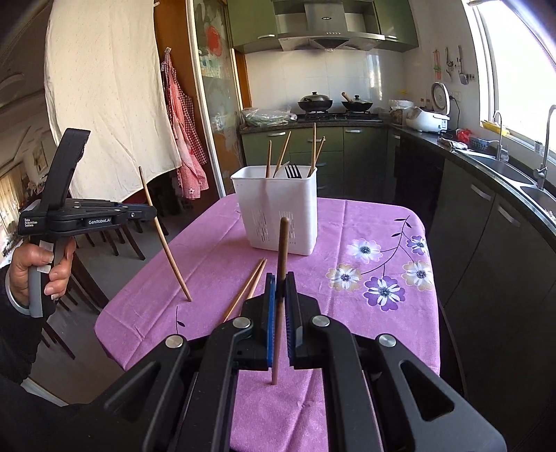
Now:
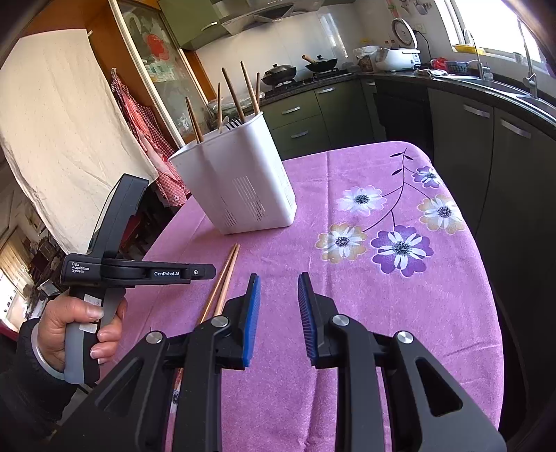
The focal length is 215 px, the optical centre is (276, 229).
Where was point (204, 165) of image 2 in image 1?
[262, 193]
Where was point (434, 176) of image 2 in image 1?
[423, 246]
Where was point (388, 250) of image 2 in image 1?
[375, 291]
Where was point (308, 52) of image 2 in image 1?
[348, 89]
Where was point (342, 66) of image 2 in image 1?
[374, 110]
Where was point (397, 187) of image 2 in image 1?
[392, 247]
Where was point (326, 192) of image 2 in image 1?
[339, 236]
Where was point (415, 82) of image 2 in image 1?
[436, 150]
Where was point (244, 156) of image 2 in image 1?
[296, 200]
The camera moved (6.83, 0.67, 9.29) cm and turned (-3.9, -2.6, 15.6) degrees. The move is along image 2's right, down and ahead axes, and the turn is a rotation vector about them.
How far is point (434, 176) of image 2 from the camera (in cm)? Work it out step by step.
Same point in image 1: (423, 246)
Lens distortion: too large to triangulate
Estimated depth ≈ 26.2 cm
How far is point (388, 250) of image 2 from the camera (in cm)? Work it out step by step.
Same point in image 1: (375, 291)
Lens distortion: too large to triangulate
Estimated depth ≈ 21.4 cm
